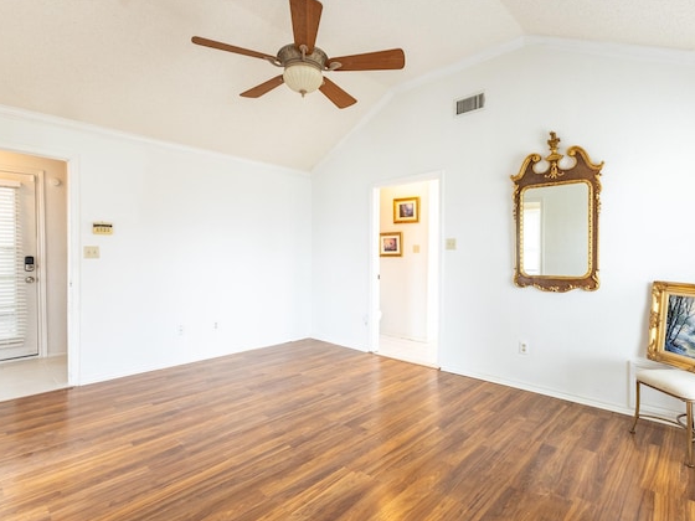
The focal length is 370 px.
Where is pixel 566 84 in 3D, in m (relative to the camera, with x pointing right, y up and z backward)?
(1.89, 1.51, -3.06)

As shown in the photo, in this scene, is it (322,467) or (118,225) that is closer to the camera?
(322,467)

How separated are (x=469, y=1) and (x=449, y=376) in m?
3.34

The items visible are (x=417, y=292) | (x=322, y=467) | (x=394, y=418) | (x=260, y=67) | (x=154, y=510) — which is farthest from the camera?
(x=417, y=292)

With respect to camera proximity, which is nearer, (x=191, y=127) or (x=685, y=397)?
(x=685, y=397)

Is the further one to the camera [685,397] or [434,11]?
[434,11]

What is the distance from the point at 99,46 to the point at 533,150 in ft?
12.1

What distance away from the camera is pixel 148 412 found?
3007mm

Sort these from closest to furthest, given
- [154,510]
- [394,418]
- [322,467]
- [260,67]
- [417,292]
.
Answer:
[154,510]
[322,467]
[394,418]
[260,67]
[417,292]

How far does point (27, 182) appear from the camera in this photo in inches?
177

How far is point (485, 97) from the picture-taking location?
3.57 metres

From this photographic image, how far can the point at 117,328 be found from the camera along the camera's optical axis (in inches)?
151

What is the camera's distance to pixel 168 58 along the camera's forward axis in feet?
10.4

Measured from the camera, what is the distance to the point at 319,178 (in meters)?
5.41

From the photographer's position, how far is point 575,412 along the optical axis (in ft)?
9.41

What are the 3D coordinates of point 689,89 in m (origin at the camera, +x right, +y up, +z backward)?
(2.46, 1.23, -2.53)

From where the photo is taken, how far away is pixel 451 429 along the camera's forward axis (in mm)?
2628

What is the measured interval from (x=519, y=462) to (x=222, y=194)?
4098 mm

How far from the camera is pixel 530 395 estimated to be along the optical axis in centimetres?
323

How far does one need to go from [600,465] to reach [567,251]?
167 cm

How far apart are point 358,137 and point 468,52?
5.66 feet

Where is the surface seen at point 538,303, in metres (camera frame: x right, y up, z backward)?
(1.75, -0.39, -3.28)

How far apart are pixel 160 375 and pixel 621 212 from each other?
14.9ft
